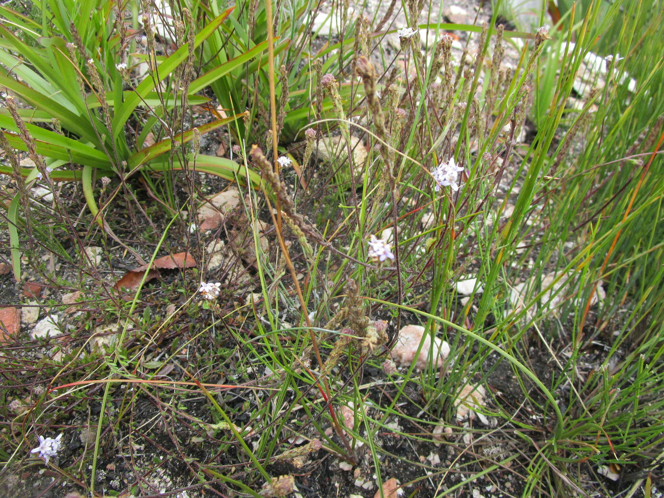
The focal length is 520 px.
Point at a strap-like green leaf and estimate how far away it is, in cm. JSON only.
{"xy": [162, 75], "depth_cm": 51.2}
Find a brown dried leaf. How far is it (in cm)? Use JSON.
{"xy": [171, 262], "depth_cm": 55.5}
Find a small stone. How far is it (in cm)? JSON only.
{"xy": [413, 344], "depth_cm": 53.9}
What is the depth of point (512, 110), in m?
0.413
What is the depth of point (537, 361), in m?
0.568
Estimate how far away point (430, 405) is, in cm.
49.4
